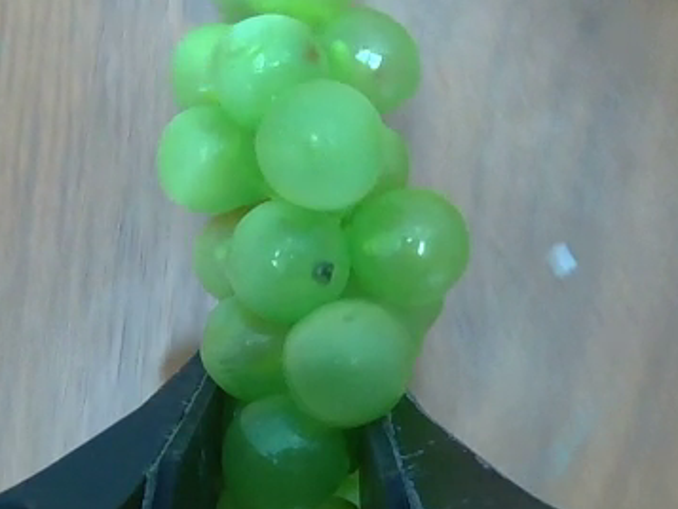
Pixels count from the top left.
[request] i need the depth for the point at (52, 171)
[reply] 16.6cm
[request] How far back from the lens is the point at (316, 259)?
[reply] 11.1cm
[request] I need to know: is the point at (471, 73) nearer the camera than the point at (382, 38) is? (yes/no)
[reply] no
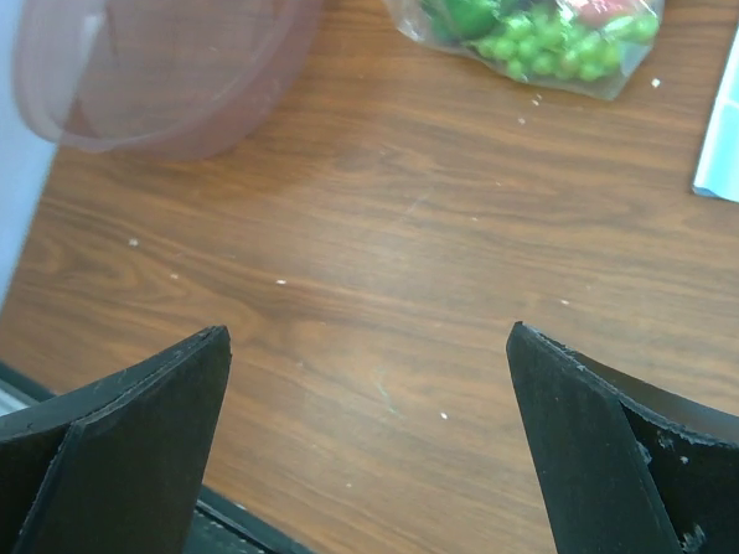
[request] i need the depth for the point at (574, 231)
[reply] 40.2cm
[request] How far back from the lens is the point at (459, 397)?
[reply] 41.8cm
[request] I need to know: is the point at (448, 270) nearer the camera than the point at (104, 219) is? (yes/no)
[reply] yes
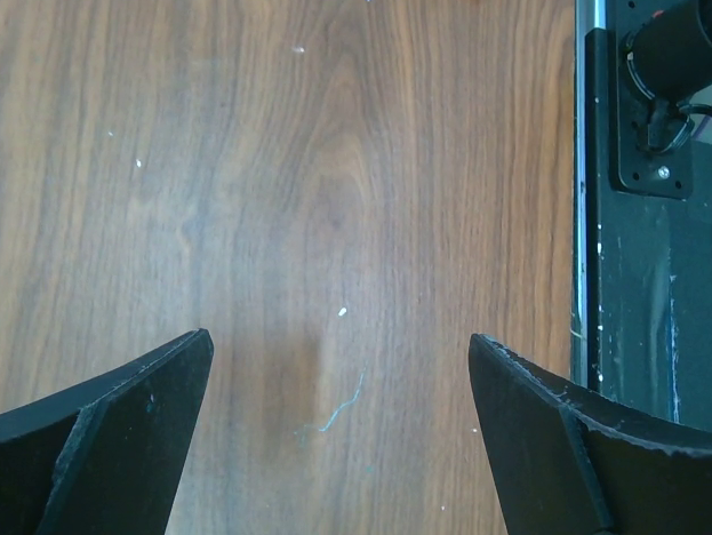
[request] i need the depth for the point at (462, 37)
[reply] 31.0cm
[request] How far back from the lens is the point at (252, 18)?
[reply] 27.1cm
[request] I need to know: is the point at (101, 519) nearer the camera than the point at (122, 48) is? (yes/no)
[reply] yes
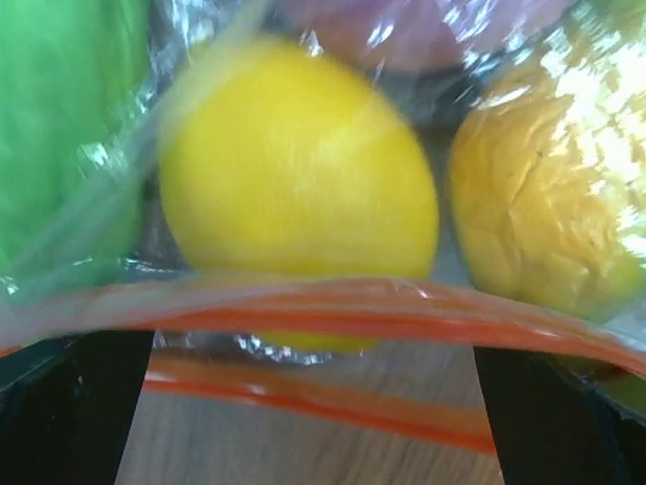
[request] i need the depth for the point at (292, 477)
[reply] 20.1cm
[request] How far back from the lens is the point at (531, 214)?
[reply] 12.7cm
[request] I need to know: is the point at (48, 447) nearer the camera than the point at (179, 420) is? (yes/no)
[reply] yes
